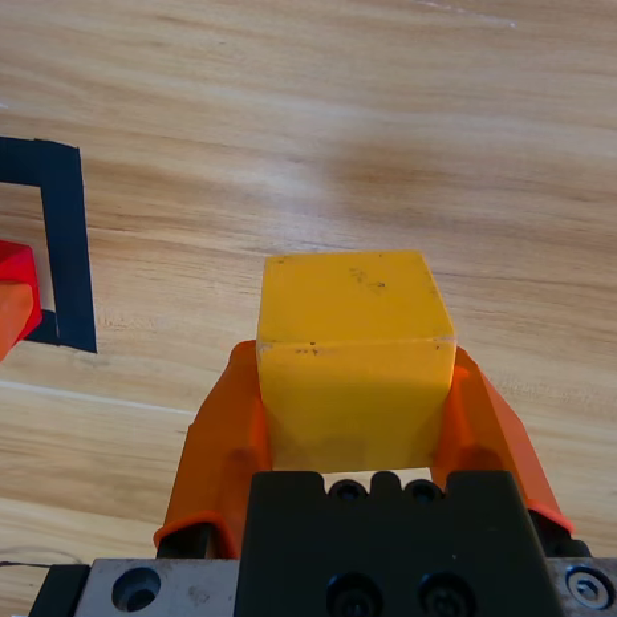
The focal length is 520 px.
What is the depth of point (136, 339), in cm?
26.1
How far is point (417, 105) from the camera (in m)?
0.200
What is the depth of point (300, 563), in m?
0.069
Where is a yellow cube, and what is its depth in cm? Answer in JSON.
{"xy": [357, 337], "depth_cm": 11.1}
